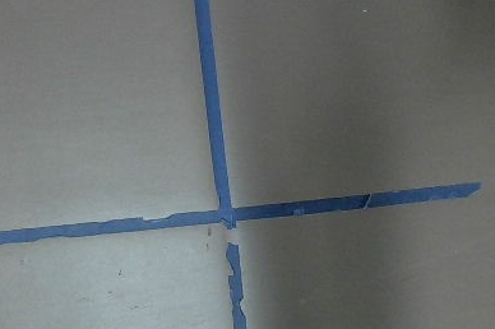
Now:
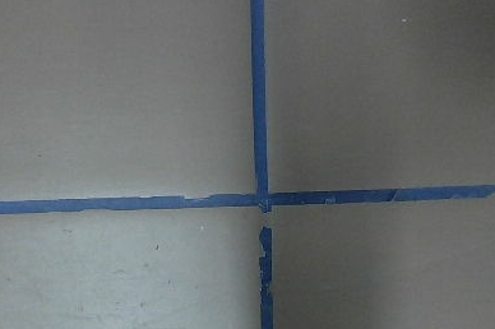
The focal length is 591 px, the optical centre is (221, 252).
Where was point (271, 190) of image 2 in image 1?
[234, 205]
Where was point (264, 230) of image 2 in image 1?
[231, 247]
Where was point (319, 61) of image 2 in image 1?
[275, 63]
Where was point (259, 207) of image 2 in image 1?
[223, 223]
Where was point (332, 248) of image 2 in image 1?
[304, 261]
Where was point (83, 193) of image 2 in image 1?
[37, 221]
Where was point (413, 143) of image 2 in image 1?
[384, 144]
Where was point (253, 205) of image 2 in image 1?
[216, 222]
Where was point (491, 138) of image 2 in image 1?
[470, 132]
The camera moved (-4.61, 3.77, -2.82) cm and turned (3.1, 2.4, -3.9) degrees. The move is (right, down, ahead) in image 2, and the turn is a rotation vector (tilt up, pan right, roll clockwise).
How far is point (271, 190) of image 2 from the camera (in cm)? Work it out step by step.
In image 1: (234, 205)
Lens distortion: small
Corrected for the turn = (234, 205) rotated by (-3.1, -2.4, 3.9) degrees = (211, 237)
Parallax in x = 211 − 271 = -60 px
Pixels from centre = 211 − 221 = -10 px
Depth = (focal length × move right − pixels from centre × move ahead) ÷ parallax = (591 × (-4.61) − (-10) × (-2.82)) ÷ (-60) = (-2724.51 − 28.2) ÷ (-60) = -2752.71 ÷ (-60) = 45.9 cm
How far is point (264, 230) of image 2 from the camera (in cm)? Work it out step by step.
In image 1: (231, 247)
Lens distortion: small
Corrected for the turn = (231, 247) rotated by (-3.1, -2.4, 3.9) degrees = (205, 279)
Parallax in x = 205 − 264 = -59 px
Pixels from centre = 205 − 221 = -16 px
Depth = (focal length × move right − pixels from centre × move ahead) ÷ parallax = (591 × (-4.61) − (-16) × (-2.82)) ÷ (-59) = (-2724.51 − 45.12) ÷ (-59) = -2769.63 ÷ (-59) = 46.9 cm
